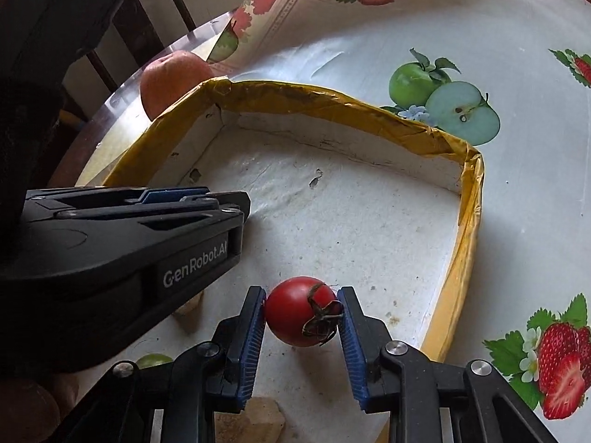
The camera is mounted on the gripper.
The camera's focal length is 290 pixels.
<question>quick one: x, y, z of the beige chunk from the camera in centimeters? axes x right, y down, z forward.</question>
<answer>(-2.0, 7.7, 8.5)</answer>
